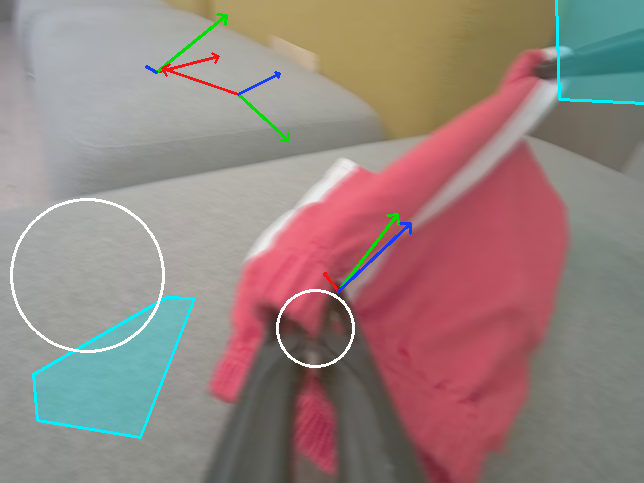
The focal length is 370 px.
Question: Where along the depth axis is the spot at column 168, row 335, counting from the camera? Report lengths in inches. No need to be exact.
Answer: 8 inches

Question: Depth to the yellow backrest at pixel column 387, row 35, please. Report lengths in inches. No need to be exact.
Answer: 29 inches

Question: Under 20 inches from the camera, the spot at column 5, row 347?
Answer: Yes

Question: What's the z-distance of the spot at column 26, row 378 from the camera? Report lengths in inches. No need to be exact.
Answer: 7 inches

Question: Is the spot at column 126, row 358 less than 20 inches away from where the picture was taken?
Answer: Yes

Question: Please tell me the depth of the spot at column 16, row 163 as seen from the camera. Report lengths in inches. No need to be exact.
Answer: 40 inches

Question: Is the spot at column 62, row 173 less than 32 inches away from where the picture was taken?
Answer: Yes

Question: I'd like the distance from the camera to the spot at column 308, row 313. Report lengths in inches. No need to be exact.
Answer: 3 inches

